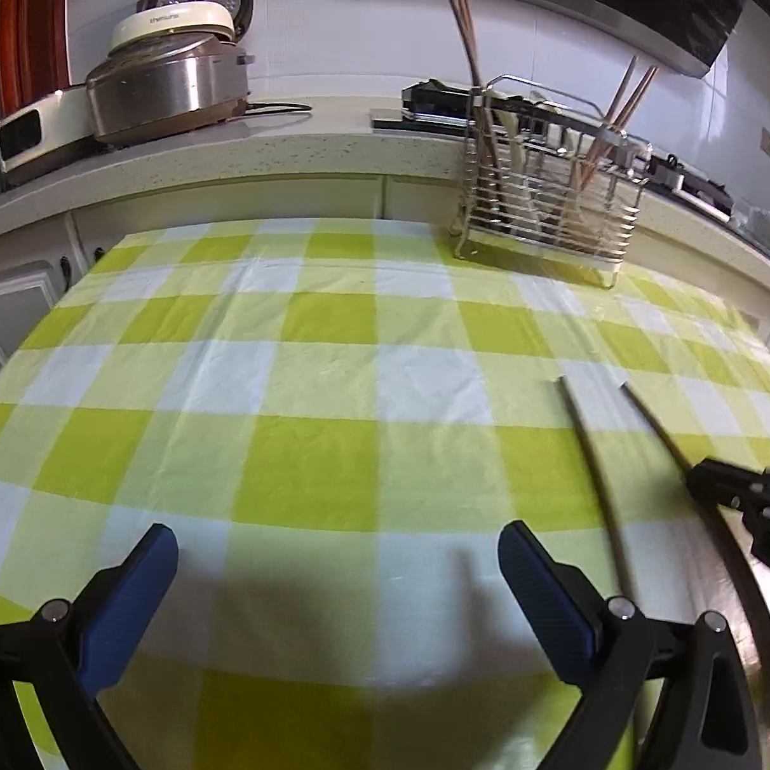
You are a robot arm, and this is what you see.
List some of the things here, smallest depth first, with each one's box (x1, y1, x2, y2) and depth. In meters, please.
1. brown wooden chopstick: [557, 376, 635, 602], 0.138 m
2. metal wire utensil basket: [454, 75, 651, 271], 0.238 m

